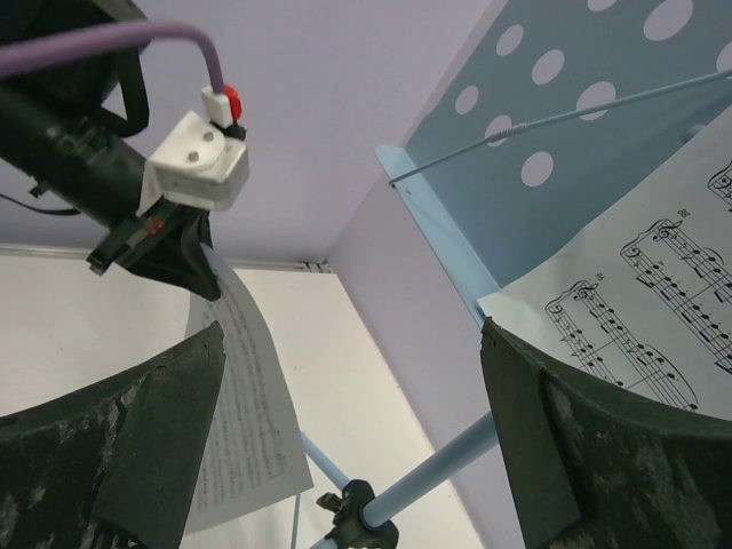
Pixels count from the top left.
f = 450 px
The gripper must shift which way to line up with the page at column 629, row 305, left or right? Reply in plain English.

Right, judging by the image.

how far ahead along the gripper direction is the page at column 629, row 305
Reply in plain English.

About 29 mm.

